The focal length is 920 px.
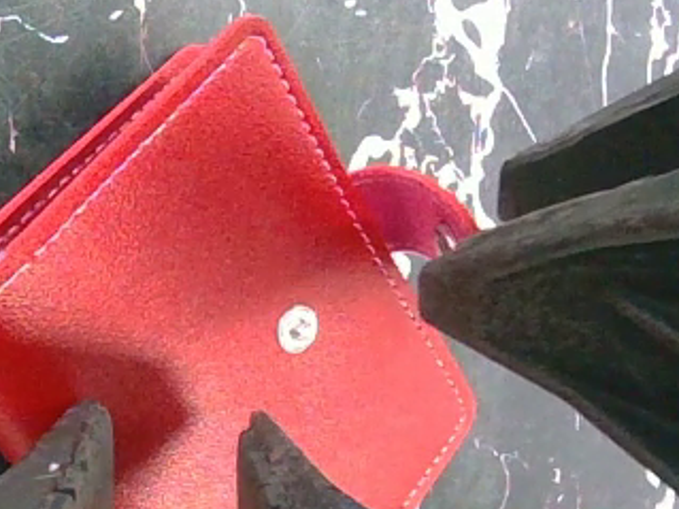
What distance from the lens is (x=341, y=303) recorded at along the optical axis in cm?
17.6

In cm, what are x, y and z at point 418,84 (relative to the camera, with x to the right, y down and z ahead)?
(1.7, -3.8, 21.8)

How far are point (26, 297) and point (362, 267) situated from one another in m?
0.069

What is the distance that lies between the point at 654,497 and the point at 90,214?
0.258 meters

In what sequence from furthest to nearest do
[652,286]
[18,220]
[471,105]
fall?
[471,105], [18,220], [652,286]

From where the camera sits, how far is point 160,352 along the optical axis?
0.150 m

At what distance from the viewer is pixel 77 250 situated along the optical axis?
135mm

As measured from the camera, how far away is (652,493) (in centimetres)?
33.0

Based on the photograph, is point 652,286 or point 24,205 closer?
point 652,286

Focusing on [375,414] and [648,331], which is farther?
[375,414]

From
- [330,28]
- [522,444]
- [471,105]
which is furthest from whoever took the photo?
[522,444]

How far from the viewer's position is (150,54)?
162 millimetres

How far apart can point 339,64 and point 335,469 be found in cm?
8.4

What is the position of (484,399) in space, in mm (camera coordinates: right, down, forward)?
(37, 38, 250)

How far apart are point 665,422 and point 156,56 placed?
101 millimetres

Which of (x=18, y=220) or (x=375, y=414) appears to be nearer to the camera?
(x=18, y=220)

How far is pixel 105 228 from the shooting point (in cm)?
13.8

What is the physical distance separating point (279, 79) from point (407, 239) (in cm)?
4.2

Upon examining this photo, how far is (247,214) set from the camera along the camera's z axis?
0.157 meters

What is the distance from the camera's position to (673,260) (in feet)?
0.387

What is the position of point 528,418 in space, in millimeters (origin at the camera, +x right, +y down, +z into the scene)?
(52, 46, 267)

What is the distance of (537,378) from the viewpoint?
0.479ft
